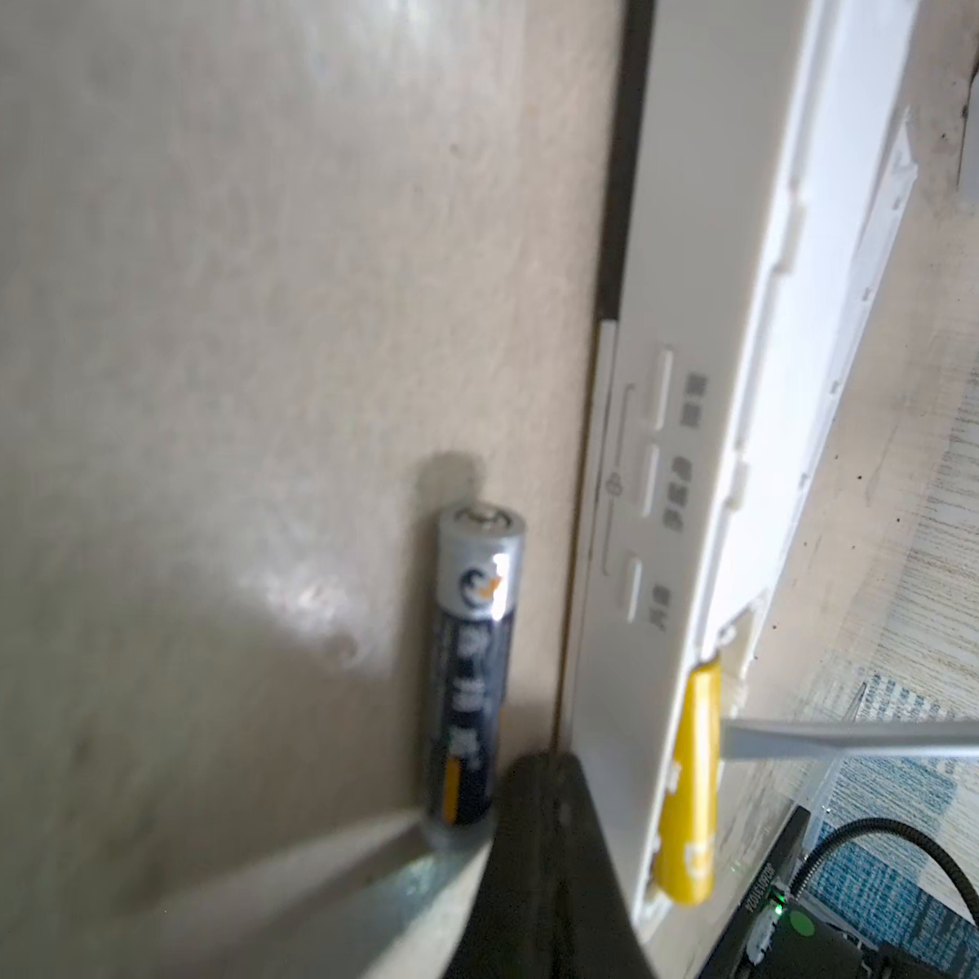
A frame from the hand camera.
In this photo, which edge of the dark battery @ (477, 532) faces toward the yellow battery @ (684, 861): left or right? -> right
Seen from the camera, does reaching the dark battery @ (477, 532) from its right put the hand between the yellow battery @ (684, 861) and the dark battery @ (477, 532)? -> yes
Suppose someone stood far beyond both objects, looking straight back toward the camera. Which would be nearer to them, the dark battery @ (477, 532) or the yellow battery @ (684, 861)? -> the yellow battery
